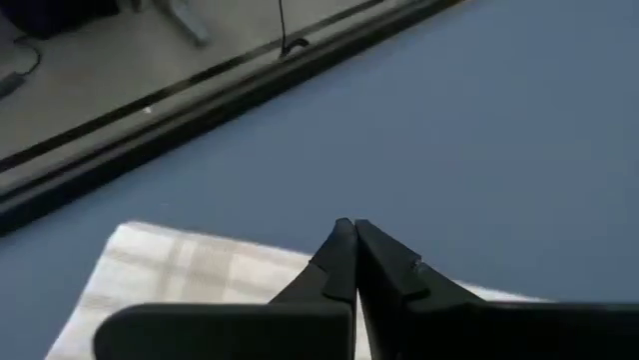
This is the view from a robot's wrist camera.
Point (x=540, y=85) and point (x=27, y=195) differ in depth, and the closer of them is point (x=27, y=195).
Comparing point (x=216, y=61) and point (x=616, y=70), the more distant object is point (x=216, y=61).
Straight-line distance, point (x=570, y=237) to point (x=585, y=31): 29.9cm.
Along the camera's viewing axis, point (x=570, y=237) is 21.4cm out.
